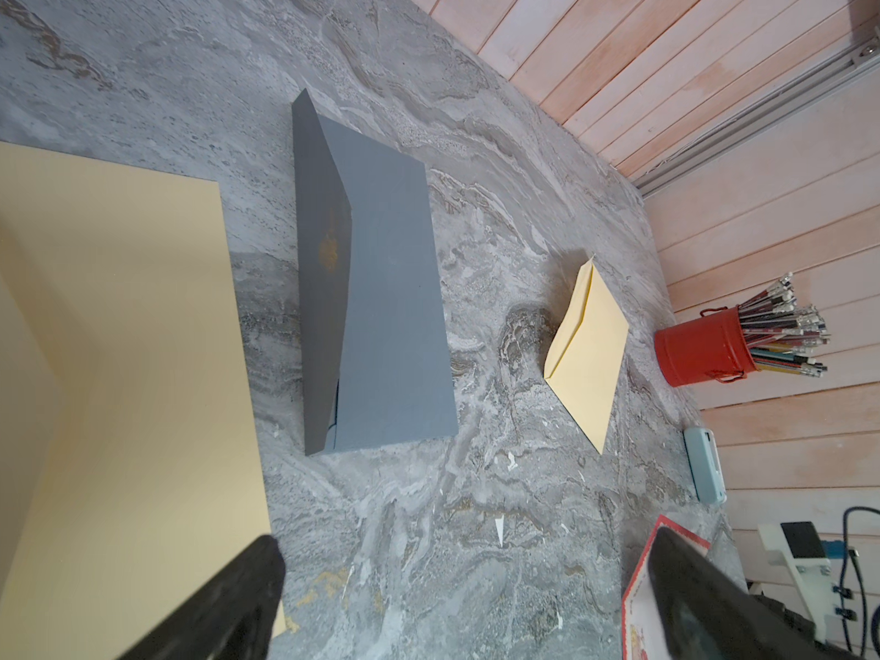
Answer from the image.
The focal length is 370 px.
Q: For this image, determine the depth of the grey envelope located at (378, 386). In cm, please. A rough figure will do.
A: about 24 cm
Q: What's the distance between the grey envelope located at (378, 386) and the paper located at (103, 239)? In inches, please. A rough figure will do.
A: about 6 in
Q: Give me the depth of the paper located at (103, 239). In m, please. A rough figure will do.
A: about 0.17 m
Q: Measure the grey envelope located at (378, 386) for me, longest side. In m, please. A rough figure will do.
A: about 0.22 m
